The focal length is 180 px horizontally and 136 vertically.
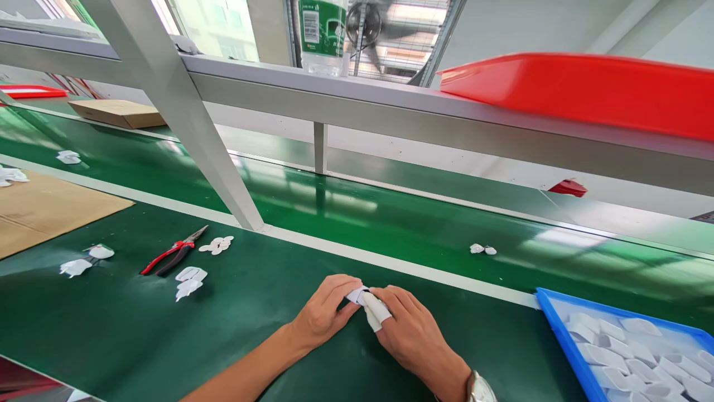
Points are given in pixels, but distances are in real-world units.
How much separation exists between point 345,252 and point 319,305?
19.6 centimetres

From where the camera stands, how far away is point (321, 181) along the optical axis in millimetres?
836

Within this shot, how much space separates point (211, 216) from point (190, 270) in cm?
20.0

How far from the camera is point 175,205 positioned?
1.632ft

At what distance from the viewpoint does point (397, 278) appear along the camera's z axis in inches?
16.71

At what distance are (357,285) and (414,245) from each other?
313mm

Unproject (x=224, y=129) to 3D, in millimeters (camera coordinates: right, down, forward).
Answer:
(-869, -620, 1140)

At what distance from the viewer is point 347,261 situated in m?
0.45

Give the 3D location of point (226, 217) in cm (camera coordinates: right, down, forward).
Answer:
(-37.8, 5.9, 50.3)

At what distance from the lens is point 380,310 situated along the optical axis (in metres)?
0.25

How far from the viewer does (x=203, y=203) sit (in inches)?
24.45

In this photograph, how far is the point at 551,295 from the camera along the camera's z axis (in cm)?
42.0

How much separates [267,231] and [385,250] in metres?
0.35

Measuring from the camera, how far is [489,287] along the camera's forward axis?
43.2cm

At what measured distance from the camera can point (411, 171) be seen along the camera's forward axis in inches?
44.23

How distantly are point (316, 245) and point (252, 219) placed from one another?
0.640ft

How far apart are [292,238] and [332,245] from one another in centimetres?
11.4

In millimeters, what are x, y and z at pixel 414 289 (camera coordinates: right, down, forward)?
(133, 272, 411)
